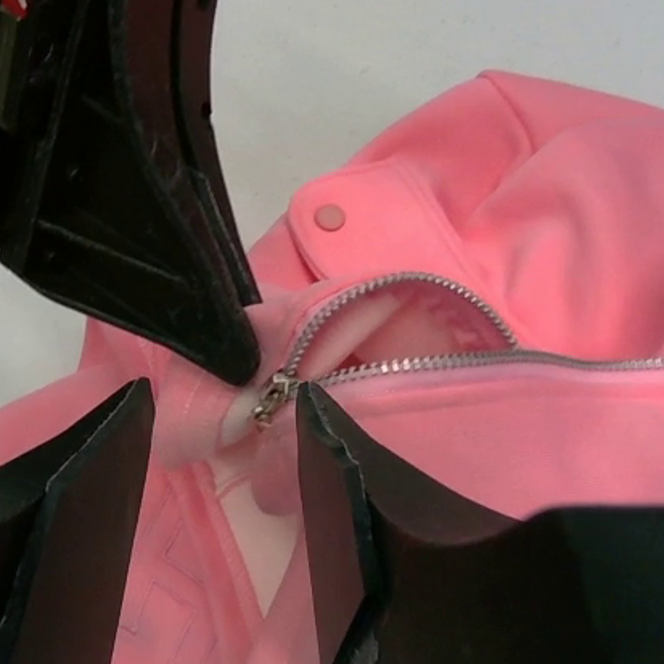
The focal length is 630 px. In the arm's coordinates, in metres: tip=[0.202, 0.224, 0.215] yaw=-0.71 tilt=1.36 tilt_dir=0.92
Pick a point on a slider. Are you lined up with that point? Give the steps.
Slider: at (274, 399)
Going straight down, the gripper lands at: (332, 528)
Offset right in the picture: about 0.003 m
Offset up in the picture: about 0.015 m
Picture right, in the arm's axes = (cos(yaw), sin(yaw)) = (cos(-0.71), sin(-0.71)) = (0.758, -0.652)
Picture up, in the arm's axes = (-sin(yaw), cos(yaw)) = (0.652, 0.758)
Move = offset right * picture right + offset up * picture up = 0.003 * (0.758, -0.652) + 0.015 * (0.652, 0.758) = (0.012, 0.009) m
New position = tip + move = (0.202, 0.224) + (0.012, 0.009) = (0.214, 0.233) m
Length of the move = sqrt(0.012^2 + 0.009^2) = 0.015 m
Lined up (within 0.02 m)? 0.015 < 0.02, so yes
